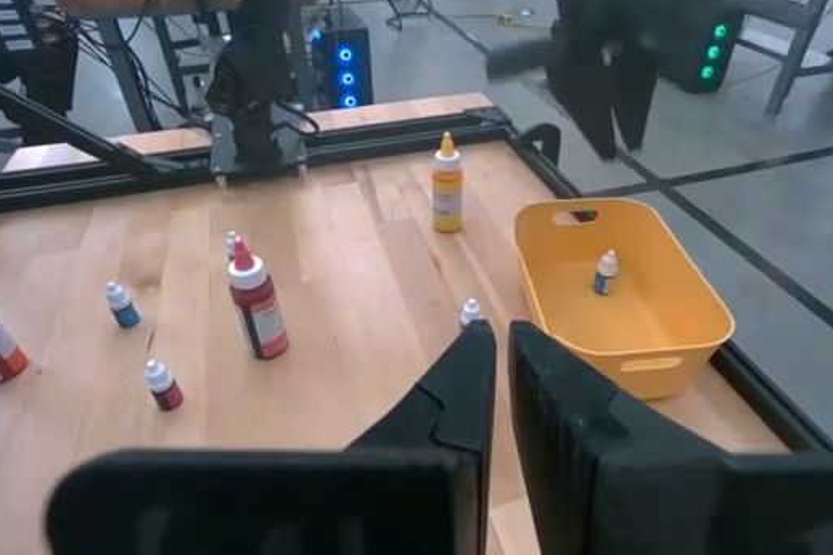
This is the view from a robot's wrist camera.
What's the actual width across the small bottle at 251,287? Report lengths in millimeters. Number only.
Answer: 34
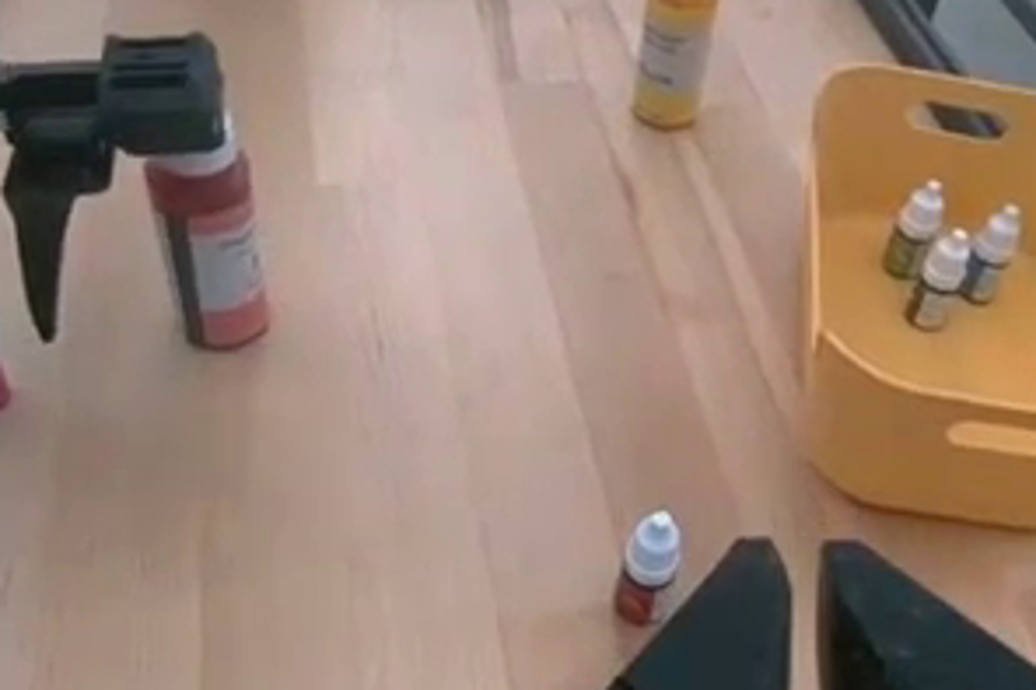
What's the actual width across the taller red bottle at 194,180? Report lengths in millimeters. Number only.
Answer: 32
